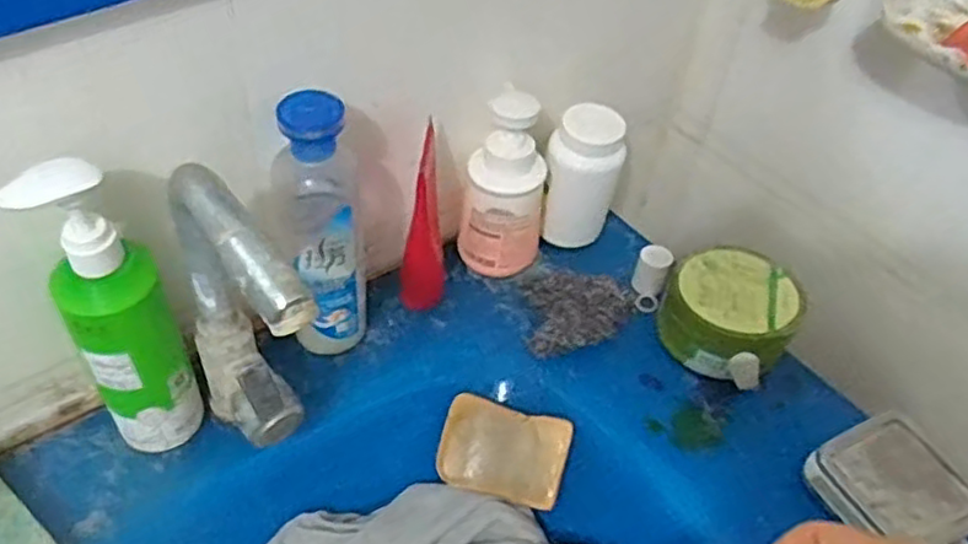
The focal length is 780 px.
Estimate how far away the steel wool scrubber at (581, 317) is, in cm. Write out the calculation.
Edges: (520, 298), (633, 298)
Actual size ~ 9.7 cm
Size in pixels = 633 - 520 = 113 px
Depth = focal length * actual size / size in pixels = 780 * 9.7 / 113 = 67.0 cm
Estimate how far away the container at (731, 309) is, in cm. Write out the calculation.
Edges: (668, 278), (790, 343)
Actual size ~ 11.5 cm
Size in pixels = sqrt((790 - 668)**2 + (343 - 278)**2) = 138 px
Depth = focal length * actual size / size in pixels = 780 * 11.5 / 138 = 65.0 cm
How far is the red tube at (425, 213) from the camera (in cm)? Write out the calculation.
Edges: (427, 124), (425, 311)
Actual size ~ 15.4 cm
Size in pixels = sqrt((427 - 425)**2 + (311 - 124)**2) = 187 px
Depth = focal length * actual size / size in pixels = 780 * 15.4 / 187 = 64.2 cm
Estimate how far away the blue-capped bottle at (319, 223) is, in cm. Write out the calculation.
Edges: (301, 89), (335, 354)
Actual size ~ 19.8 cm
Size in pixels = sqrt((335 - 301)**2 + (354 - 89)**2) = 267 px
Depth = focal length * actual size / size in pixels = 780 * 19.8 / 267 = 57.8 cm
